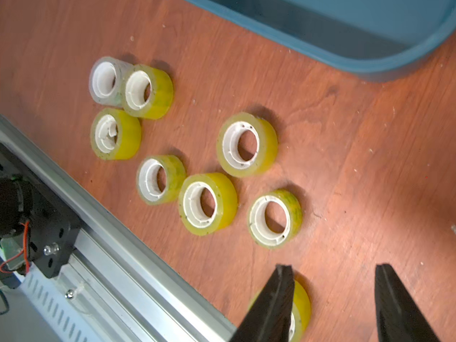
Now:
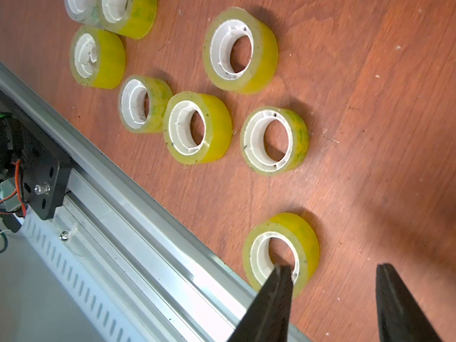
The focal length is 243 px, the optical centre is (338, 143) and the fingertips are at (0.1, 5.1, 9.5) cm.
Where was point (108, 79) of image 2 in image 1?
[125, 153]
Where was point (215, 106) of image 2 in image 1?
[225, 187]
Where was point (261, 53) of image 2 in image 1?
[265, 150]
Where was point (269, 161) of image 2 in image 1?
[269, 235]
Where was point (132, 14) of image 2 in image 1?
[152, 104]
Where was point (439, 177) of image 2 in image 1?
[403, 250]
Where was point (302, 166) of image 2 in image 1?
[297, 237]
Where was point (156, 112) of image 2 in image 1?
[171, 187]
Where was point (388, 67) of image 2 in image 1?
[363, 164]
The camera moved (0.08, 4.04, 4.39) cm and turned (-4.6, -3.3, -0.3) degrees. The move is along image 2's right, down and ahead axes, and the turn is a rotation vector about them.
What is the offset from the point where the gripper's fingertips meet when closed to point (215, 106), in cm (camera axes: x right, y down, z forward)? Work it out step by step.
Match in image 1: (225, 187)
Lens distortion: small, but non-square pixels can throw off triangulation
Depth ≈ 16.8 cm
Right of the camera ≈ -8.5 cm
Down from the camera ≈ -2.4 cm
Offset = (right, down, depth) - fingertips = (-8.5, -2.4, 16.8) - (0.1, 5.1, 9.5) = (-8.6, -7.5, 7.3) cm
Between the fingers? no
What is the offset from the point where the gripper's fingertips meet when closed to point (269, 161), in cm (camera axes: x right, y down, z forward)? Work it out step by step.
Match in image 1: (269, 235)
Lens distortion: small, but non-square pixels can throw off triangulation
Depth ≈ 15.3 cm
Right of the camera = (x - centre x) * depth / focal length = (269 - 338) * 15.3 / 243 = -4.3 cm
Down from the camera = (y - centre y) * depth / focal length = (161 - 143) * 15.3 / 243 = 1.1 cm
Offset = (right, down, depth) - fingertips = (-4.3, 1.1, 15.3) - (0.1, 5.1, 9.5) = (-4.4, -4.0, 5.8) cm
Between the fingers? no
